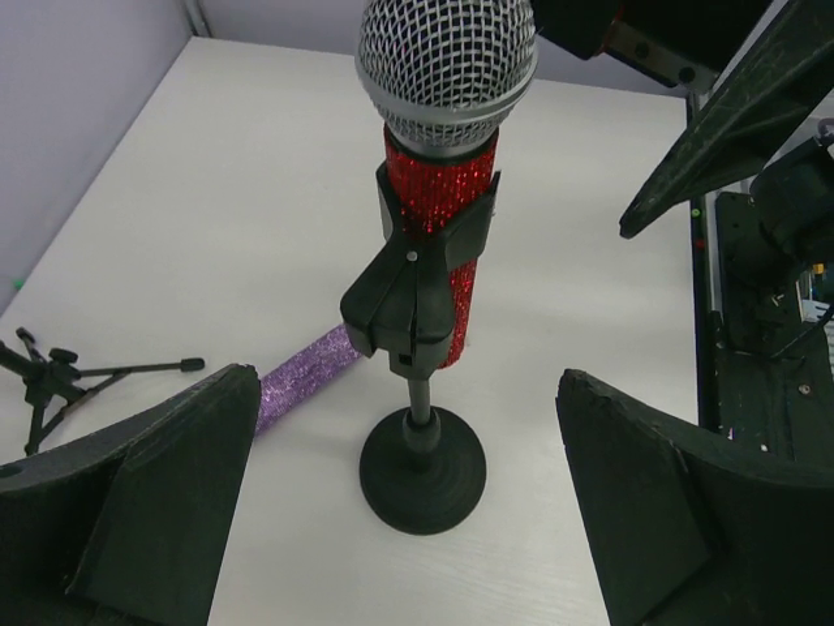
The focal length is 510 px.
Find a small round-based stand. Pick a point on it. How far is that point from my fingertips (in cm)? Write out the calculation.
Where the fingertips would meet: pixel (406, 378), depth ≈ 14.9 cm
Small round-based stand: pixel (421, 470), depth ≈ 43.4 cm
Ahead = object depth − fingertip depth = 43.4 − 14.9 = 28.5 cm
Right of the fingertips ≈ 0.6 cm
Down from the fingertips ≈ 11.3 cm
Straight-line distance = √(ahead² + right² + down²) = √(28.5² + 0.6² + 11.3²) = 30.7 cm
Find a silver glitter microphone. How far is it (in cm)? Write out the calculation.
Position in the image: (445, 65)
Edge pixels: (360, 78), (531, 78)
Size in pixels = 531 − 360 = 171 px
Physical size ≈ 4.7 cm
Distance = focal length × physical size / size in pixels = 510 × 4.7 / 171 = 14.0 cm
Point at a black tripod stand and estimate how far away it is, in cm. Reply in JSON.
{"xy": [50, 377], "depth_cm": 42.3}
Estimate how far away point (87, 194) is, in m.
0.60
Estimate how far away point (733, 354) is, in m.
0.49
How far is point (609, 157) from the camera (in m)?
0.62
